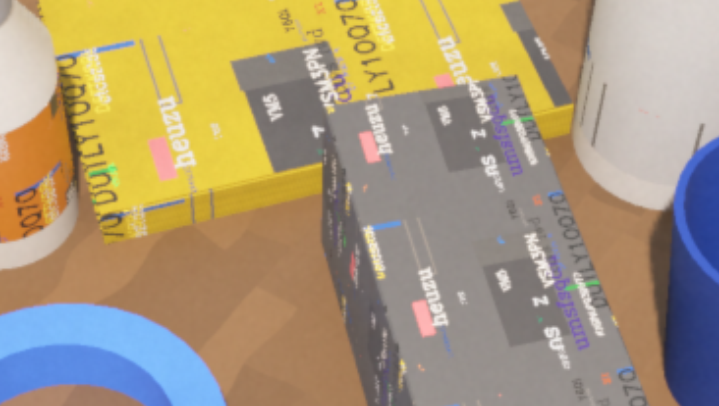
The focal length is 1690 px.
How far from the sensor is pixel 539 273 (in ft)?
1.67

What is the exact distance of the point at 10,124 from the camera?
0.54 meters

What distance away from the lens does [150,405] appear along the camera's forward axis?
0.56 metres

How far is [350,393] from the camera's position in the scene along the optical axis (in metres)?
0.57

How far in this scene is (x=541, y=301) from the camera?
1.653 ft

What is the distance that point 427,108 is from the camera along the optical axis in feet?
1.80

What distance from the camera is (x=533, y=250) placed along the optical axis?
51.5cm

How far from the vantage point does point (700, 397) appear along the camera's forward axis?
55.2 cm

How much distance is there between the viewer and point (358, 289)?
543 millimetres

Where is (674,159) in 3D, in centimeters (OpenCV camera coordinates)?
(11.2, -1.5, 59.7)
